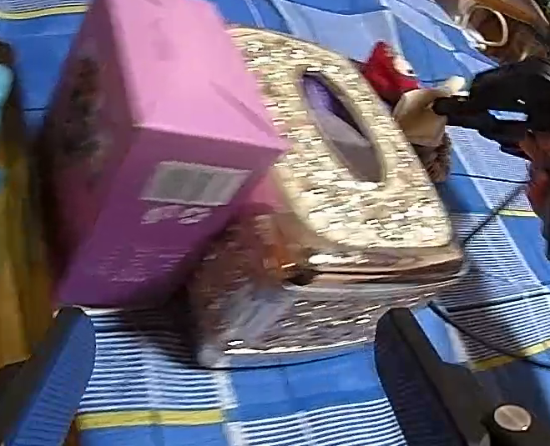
Distance between point 254,166 and the silver tissue box located at 354,178 please
Report lengths in cm.

6.1

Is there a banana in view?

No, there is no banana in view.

Is it the case that the pink box located at 153,162 is closer to the camera than the silver tissue box located at 354,178?

Yes.

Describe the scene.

Two boxes sit side by side on a blue and white patterned cloth with yellow stripes: a pink-purple carton and a shiny, glittery box with an oval opening on top. A small red and cream item lies behind them near a dark gripper-like device. Two dark gripper fingers reach in from the bottom of the view.

Say the depth of point 1,438. Report lengths in cm.

7.1

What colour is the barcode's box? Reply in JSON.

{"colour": "pink-purple"}

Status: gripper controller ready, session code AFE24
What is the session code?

It is AFE24.

Which sits in front relative to the camera, point 244,125 or point 457,349?

point 244,125

